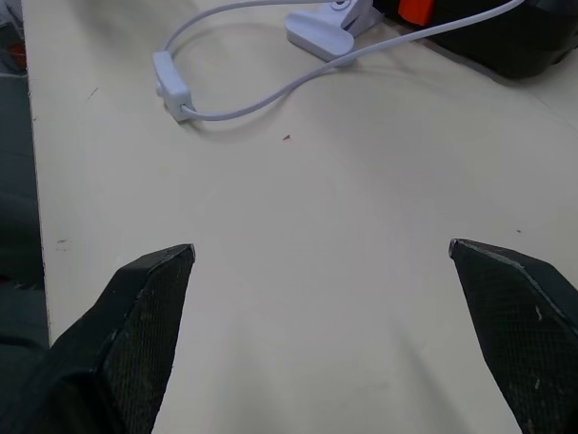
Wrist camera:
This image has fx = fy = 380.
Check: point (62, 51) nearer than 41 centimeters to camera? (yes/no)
Yes
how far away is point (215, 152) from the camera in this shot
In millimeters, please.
About 260 millimeters
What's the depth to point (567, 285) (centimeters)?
About 7.0 centimeters
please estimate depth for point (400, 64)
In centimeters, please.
About 33.3 centimeters
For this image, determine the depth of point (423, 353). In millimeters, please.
About 188 millimeters
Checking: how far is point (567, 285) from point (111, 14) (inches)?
About 16.0 inches
